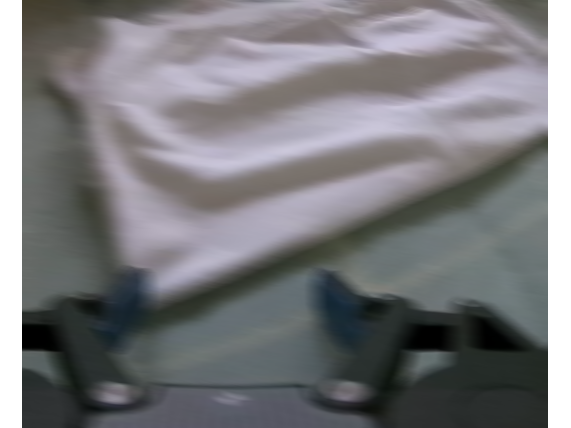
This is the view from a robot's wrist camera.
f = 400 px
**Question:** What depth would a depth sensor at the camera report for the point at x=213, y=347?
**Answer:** 15 centimetres.

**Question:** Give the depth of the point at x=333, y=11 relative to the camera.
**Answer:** 30 centimetres.

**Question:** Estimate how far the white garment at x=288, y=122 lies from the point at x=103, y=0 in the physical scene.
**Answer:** 29 centimetres.

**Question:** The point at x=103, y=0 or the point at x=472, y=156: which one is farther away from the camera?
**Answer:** The point at x=103, y=0.

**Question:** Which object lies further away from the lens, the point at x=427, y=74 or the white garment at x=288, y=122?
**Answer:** The point at x=427, y=74.

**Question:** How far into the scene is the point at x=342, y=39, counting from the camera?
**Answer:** 30 centimetres.

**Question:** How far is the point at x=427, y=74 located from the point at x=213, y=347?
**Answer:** 25 centimetres.

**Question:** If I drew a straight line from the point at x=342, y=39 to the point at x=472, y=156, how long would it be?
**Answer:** 14 centimetres.

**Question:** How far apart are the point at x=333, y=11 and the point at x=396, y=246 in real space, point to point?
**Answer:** 22 centimetres.

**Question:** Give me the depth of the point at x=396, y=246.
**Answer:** 19 centimetres.

